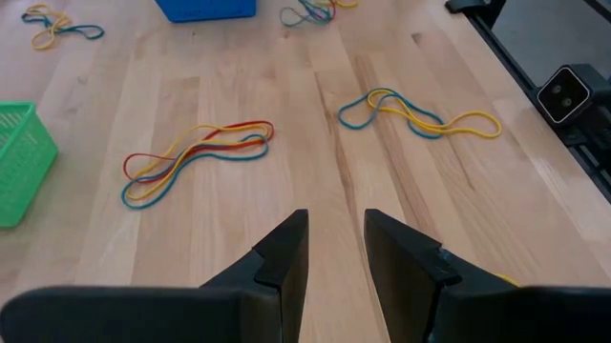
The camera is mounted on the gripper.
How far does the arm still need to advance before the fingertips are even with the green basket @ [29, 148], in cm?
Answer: 17.3
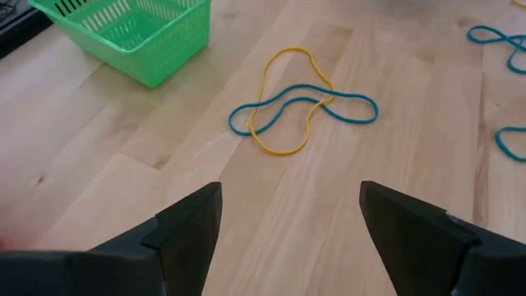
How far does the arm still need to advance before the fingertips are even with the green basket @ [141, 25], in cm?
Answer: 26.2
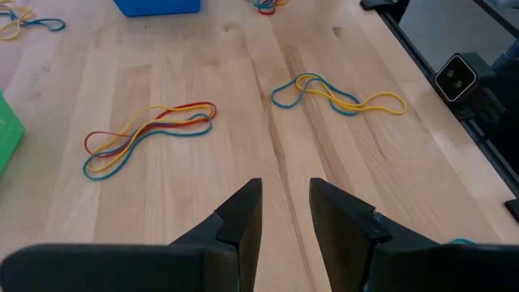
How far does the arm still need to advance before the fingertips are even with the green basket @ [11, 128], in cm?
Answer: 18.1
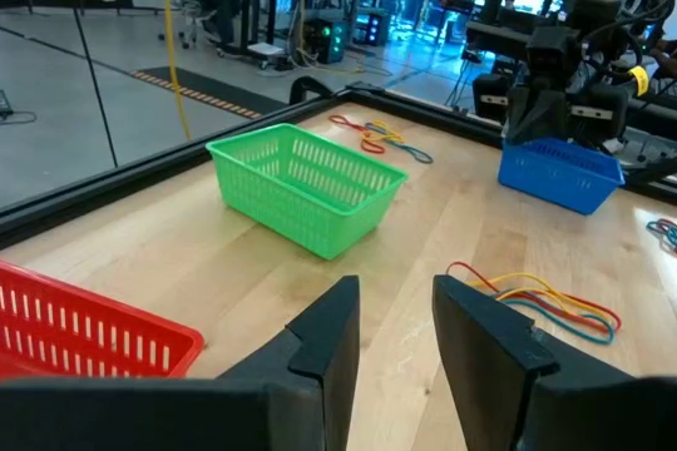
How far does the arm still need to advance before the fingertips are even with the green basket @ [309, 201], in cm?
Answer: 20.2
